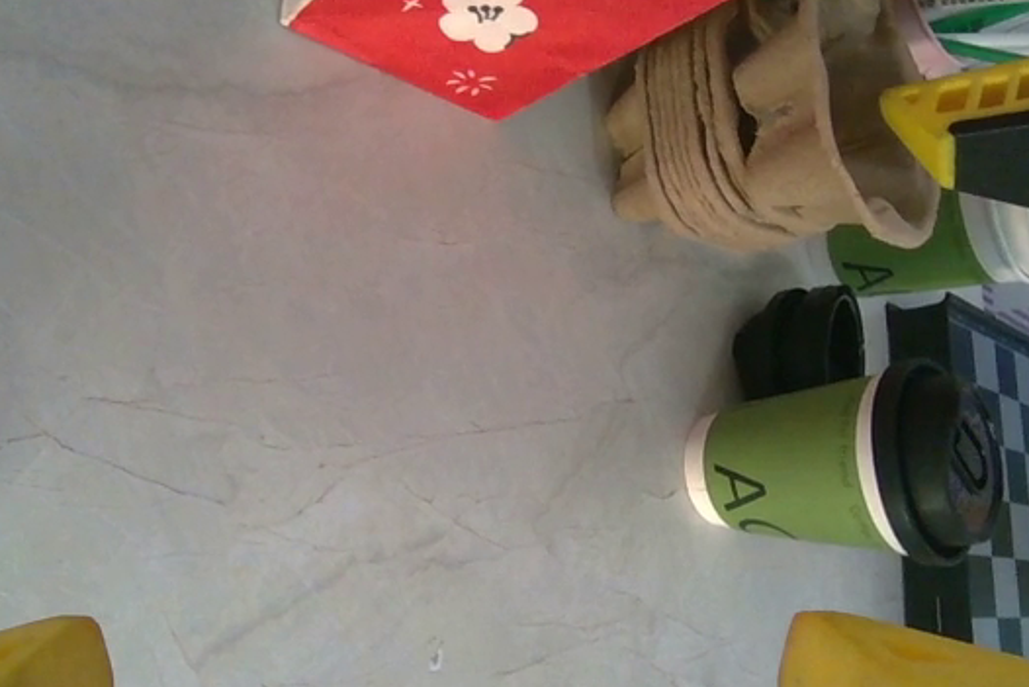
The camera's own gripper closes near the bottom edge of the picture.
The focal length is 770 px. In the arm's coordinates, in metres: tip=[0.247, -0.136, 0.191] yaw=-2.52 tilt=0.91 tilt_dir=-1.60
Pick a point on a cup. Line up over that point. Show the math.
Cup: at (885, 460)
Going straight down, the gripper lands at: (83, 587)
Gap right in the image: about 0.270 m
Gap up in the image: about 0.043 m
Image right, in the arm's axes = (cos(yaw), sin(yaw)) = (cos(-2.52), sin(-2.52)) = (-0.813, -0.582)
Image up, in the arm's axes = (-sin(yaw), cos(yaw)) = (0.582, -0.813)
Move = gap right * image right + gap up * image up = 0.270 * (-0.813, -0.582) + 0.043 * (0.582, -0.813) = (-0.194, -0.192) m
Goal = tip + move = (0.247, -0.136) + (-0.194, -0.192) = (0.053, -0.328) m
Length of the move = sqrt((-0.194)^2 + (-0.192)^2) = 0.273 m
Lined up before the move (within 0.02 m)? 0.273 >= 0.02, so no
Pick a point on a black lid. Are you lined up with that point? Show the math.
Black lid: at (938, 449)
Going straight down, the gripper lands at: (83, 587)
Gap right in the image: about 0.281 m
Gap up in the image: about 0.047 m
Image right, in the arm's axes = (cos(yaw), sin(yaw)) = (cos(-2.52), sin(-2.52)) = (-0.813, -0.582)
Image up, in the arm's axes = (-sin(yaw), cos(yaw)) = (0.582, -0.813)
Move = gap right * image right + gap up * image up = 0.281 * (-0.813, -0.582) + 0.047 * (0.582, -0.813) = (-0.201, -0.202) m
Goal = tip + move = (0.247, -0.136) + (-0.201, -0.202) = (0.046, -0.338) m
Length of the move = sqrt((-0.201)^2 + (-0.202)^2) = 0.285 m
Lined up (within 0.02 m)? 0.285 >= 0.02, so no
